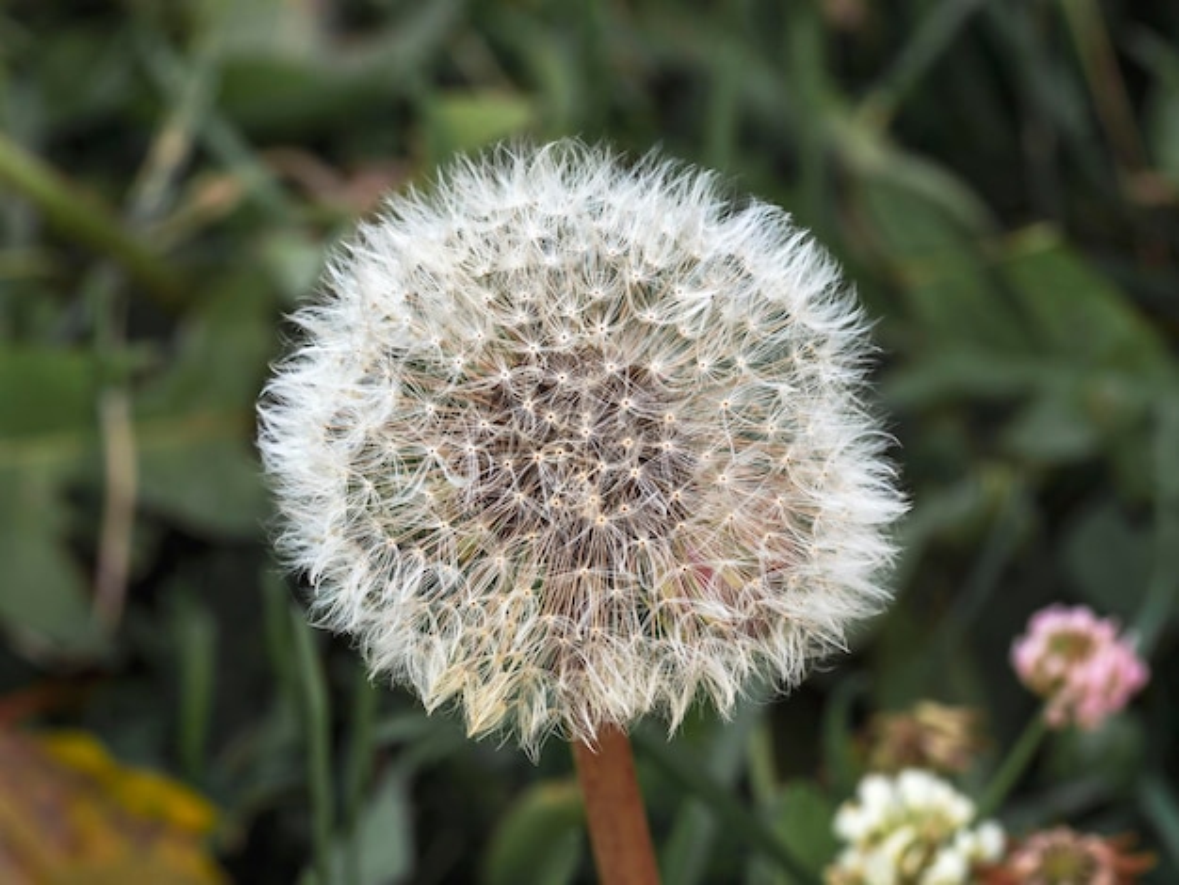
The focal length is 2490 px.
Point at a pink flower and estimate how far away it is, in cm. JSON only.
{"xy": [1078, 665], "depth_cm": 23.6}
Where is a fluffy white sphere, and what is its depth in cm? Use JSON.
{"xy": [582, 443], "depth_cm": 19.4}
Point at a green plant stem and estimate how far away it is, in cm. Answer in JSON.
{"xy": [1014, 765], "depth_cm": 23.8}
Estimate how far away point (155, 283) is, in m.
0.324
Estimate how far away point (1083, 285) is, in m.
0.300
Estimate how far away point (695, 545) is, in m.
0.193
